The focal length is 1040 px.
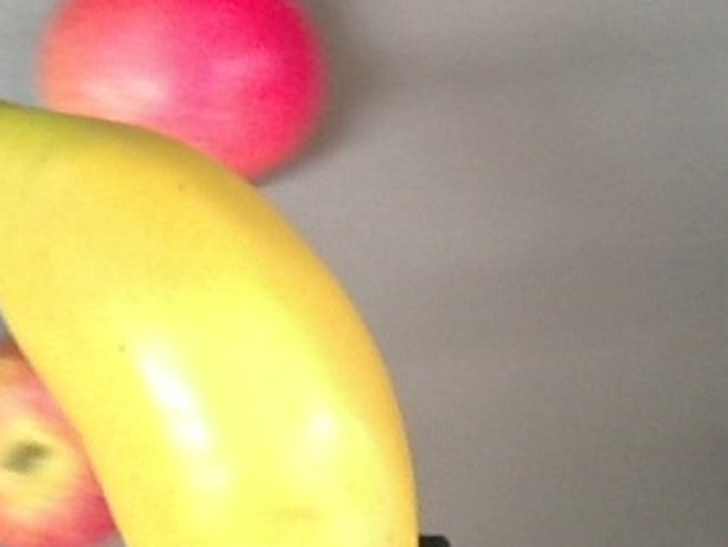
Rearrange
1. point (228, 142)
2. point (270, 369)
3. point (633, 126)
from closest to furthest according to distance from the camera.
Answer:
point (270, 369)
point (228, 142)
point (633, 126)

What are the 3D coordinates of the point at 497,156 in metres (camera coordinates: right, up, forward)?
(0.043, 0.038, 0.335)

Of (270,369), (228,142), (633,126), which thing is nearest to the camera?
(270,369)

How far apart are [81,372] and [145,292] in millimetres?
13

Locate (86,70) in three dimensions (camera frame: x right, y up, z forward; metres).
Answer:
(-0.073, 0.053, 0.269)

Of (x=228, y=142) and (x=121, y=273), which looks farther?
(x=228, y=142)

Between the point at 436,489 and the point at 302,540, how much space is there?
24.8cm

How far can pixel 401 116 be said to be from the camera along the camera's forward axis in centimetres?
33.4

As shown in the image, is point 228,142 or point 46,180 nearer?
point 46,180

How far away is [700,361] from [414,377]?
0.095 m

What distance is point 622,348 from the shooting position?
0.346 meters

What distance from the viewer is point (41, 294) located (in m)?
0.123

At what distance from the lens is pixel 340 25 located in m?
0.329

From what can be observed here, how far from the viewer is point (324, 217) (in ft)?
1.125

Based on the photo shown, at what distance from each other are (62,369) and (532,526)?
0.267 metres

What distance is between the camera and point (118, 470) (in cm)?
12.3

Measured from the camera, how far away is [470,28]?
12.86 inches

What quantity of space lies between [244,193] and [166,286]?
1.8cm

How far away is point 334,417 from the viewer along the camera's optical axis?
12.1cm

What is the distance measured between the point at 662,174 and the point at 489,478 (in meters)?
0.118

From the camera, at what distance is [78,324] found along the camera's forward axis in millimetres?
121

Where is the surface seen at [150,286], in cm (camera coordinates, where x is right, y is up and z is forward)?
(-2.5, -0.1, 11.9)
